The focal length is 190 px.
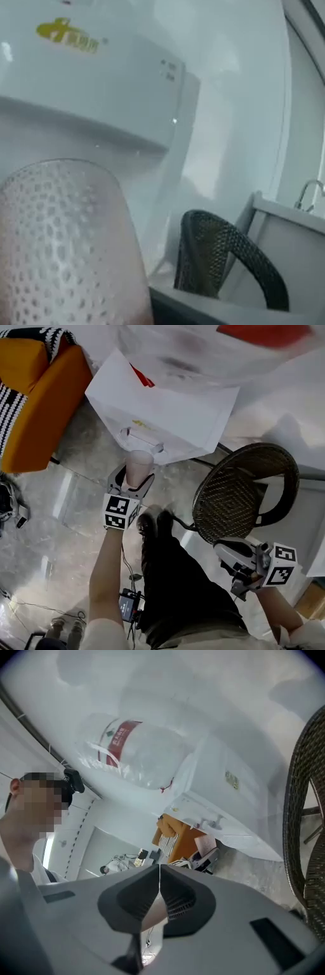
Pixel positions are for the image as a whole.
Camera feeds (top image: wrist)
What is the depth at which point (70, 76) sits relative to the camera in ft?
0.467

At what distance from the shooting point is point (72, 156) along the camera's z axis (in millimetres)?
154

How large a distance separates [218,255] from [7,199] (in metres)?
0.645

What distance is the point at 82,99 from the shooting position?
5.86 inches

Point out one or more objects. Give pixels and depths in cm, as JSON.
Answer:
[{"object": "dimpled pink plastic cup", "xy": [71, 288], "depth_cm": 4.4}]

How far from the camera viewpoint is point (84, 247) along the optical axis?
0.177 feet

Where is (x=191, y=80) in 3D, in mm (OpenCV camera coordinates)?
(36, -91, 225)

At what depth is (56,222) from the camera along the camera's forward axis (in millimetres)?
54

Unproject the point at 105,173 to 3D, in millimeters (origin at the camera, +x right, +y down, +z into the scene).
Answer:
(-26, 5, 86)

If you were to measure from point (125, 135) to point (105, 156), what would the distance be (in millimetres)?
26

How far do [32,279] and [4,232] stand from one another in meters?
0.023

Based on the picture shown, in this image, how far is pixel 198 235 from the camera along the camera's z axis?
516 millimetres

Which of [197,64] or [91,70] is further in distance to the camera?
[197,64]

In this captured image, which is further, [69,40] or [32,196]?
[69,40]

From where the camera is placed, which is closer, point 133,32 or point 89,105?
point 89,105

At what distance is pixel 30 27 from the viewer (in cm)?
12.2

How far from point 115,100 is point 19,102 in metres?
0.082

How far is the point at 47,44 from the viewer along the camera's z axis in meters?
0.131
